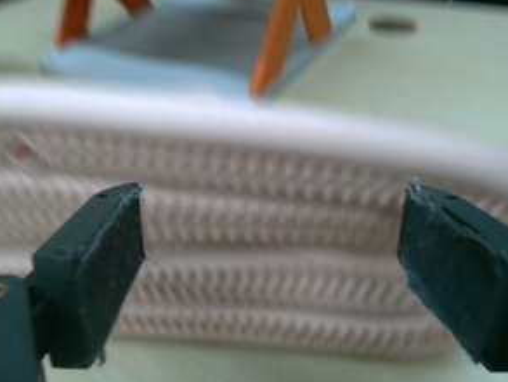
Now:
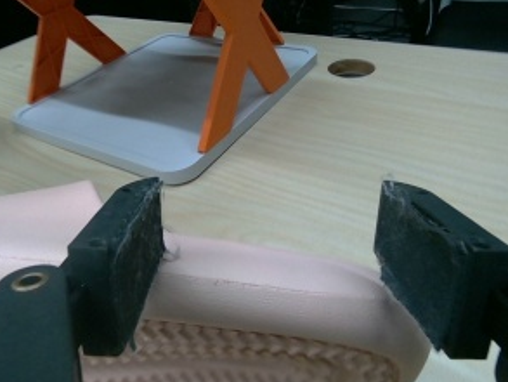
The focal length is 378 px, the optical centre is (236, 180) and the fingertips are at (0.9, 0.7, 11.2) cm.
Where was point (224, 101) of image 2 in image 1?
[277, 43]
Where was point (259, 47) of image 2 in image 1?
out of view
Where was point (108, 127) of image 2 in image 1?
[147, 71]
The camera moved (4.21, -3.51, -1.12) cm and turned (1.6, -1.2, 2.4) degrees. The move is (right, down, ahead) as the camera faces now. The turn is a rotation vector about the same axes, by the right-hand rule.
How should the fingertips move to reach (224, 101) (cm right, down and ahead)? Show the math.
In image 1: (277, 43)
Lens distortion: small
With the camera's turn undone = (277, 43) rotated by (-1.6, 1.2, -2.4) degrees = (279, 53)
Shift in x = 279 - 224 = 55 px
Pixels from centre = 279 - 236 = 43 px
Depth = (focal length * move right - pixels from centre * move ahead) / shift = (378 * 4.21 - 43 * (-1.12)) / 55 = (1591.38 - (-48.16)) / 55 = 1639.54 / 55 = 29.8 cm
Right of the camera = (x - centre x) * depth / focal length = (224 - 236) * 29.8 / 378 = -0.9 cm
Down from the camera = (y - centre y) * depth / focal length = (101 - 180) * 29.8 / 378 = -6.2 cm
From the fingertips = (right, down, depth) - fingertips = (-0.9, -6.2, 29.8) - (0.9, 0.7, 11.2) = (-1.8, -6.9, 18.6) cm
If I closed now, would that point be between the fingertips? no
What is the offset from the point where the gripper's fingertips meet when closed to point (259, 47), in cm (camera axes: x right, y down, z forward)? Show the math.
In image 1: out of view, so can't triangulate
Depth by eye: about 31.0 cm
Right of the camera = (x - centre x) * depth / focal length = (259 - 236) * 31.0 / 378 = 1.9 cm
Down from the camera = (y - centre y) * depth / focal length = (47 - 180) * 31.0 / 378 = -10.9 cm
From the fingertips = (right, down, depth) - fingertips = (1.9, -10.9, 31.0) - (0.9, 0.7, 11.2) = (1.0, -11.6, 19.8) cm
If I closed now, would that point be between the fingertips? no
